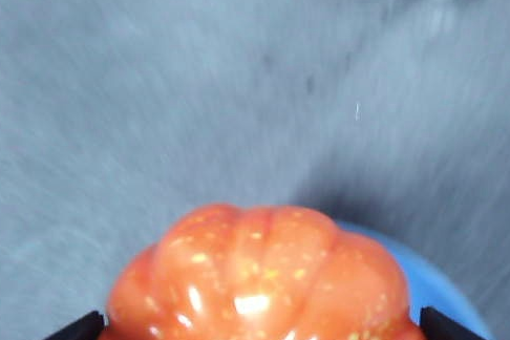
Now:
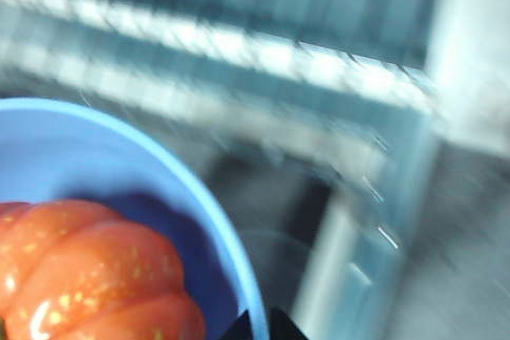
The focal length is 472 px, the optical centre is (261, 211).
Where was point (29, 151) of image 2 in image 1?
out of view
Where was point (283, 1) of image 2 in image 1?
out of view
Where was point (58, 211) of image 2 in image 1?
moved
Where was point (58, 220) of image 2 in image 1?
moved
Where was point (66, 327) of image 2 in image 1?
moved
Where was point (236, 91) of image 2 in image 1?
out of view
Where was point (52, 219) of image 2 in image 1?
moved
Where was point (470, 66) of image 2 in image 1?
out of view
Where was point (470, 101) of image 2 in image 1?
out of view
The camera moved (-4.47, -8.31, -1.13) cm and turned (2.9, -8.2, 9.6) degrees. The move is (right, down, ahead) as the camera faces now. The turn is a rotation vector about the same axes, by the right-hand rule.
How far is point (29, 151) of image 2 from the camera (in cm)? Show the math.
In image 1: out of view, so can't triangulate
Estimated depth ≈ 13.7 cm
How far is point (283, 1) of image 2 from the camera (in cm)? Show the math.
In image 1: out of view, so can't triangulate
Estimated depth ≈ 26.2 cm
